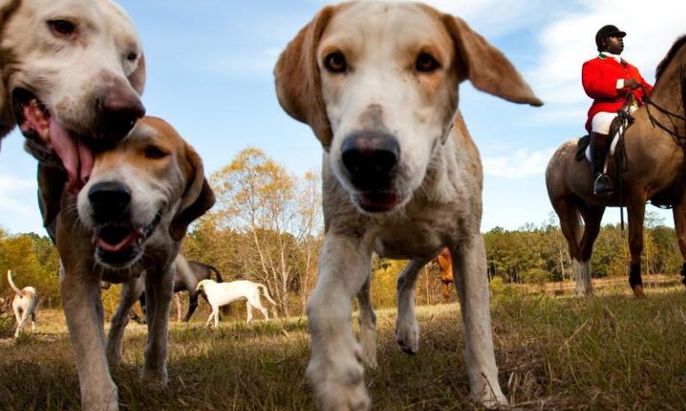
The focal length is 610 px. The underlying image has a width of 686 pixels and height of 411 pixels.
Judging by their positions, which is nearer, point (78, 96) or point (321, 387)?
point (321, 387)

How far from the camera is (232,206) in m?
38.7

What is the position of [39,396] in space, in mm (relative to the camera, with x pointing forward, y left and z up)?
(3655, 1811, -1143)

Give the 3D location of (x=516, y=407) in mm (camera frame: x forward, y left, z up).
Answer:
(2291, -647, -757)

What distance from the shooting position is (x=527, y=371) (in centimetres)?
315

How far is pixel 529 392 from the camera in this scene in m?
2.84

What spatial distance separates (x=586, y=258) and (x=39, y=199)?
10.8 metres

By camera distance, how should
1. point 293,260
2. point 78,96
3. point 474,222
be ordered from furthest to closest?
point 293,260
point 474,222
point 78,96

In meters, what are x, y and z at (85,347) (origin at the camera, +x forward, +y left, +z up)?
(2.90, 1.22, -0.67)

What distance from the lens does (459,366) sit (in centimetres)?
367

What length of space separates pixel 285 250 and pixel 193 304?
16.6 metres

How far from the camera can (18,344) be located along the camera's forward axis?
998 cm

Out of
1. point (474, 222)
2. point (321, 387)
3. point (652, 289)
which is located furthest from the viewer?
point (652, 289)

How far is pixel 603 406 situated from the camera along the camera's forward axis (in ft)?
8.06

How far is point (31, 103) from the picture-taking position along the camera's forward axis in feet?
9.41

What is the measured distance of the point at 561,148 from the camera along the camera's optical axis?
12.9 metres

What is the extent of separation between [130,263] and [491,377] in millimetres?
1825

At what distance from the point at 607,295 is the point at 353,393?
9340mm

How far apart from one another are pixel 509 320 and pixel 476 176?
2887 mm

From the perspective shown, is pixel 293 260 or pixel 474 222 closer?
pixel 474 222

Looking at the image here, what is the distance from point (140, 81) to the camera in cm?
362

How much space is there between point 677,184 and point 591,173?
1.84m

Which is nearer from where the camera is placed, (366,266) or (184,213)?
(366,266)
